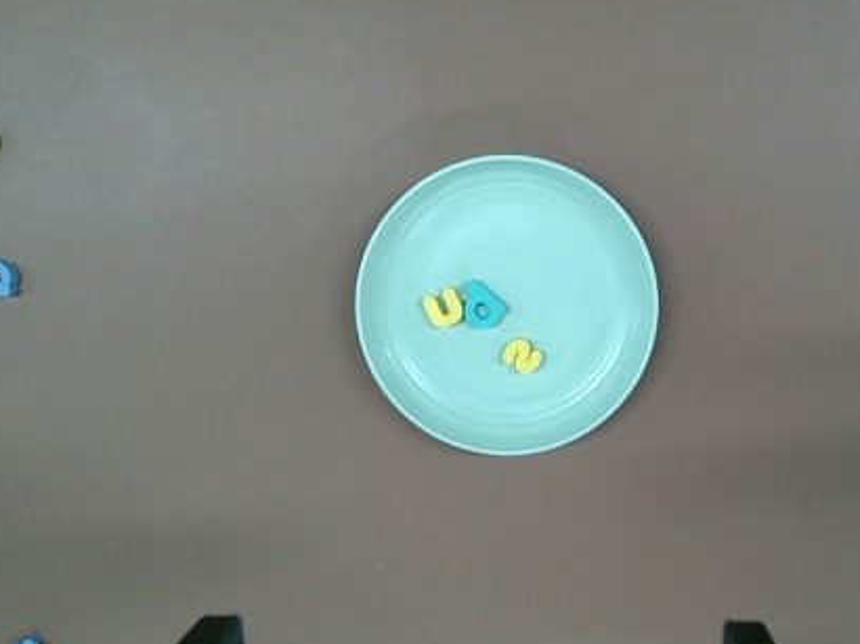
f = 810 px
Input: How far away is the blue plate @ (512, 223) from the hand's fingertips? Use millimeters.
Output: 401 millimeters
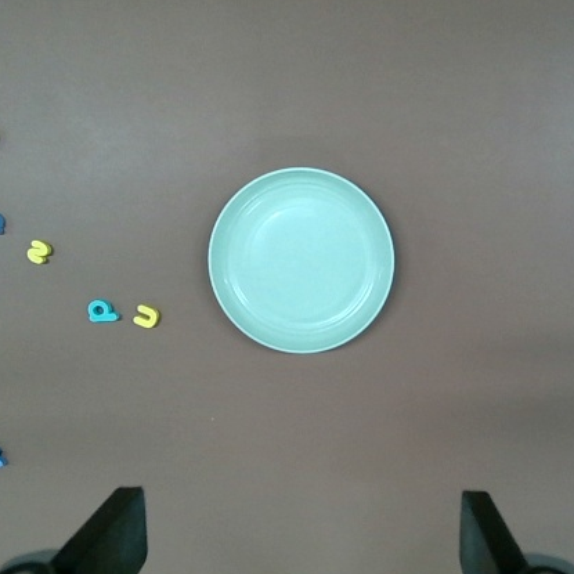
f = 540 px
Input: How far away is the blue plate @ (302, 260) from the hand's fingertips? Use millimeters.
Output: 442 millimeters
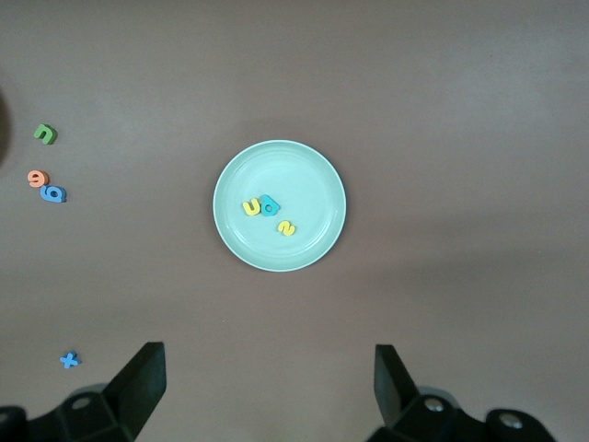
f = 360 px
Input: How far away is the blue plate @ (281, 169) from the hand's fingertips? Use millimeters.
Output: 401 millimeters
